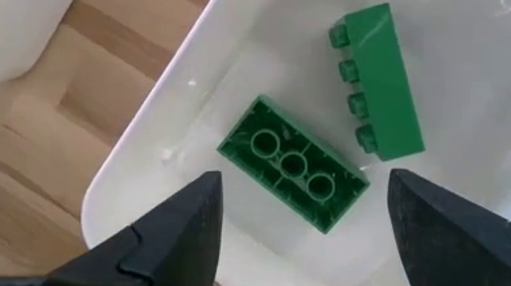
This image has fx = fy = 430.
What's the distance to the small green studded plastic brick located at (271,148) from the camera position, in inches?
8.1 inches
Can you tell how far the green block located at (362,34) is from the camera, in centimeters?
18.2 centimeters
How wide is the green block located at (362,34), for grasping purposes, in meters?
0.023 meters
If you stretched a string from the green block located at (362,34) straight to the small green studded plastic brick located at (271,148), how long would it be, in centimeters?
6.7 centimeters
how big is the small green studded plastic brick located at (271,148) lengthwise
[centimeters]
6.6 centimeters
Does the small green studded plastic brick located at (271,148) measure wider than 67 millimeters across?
no
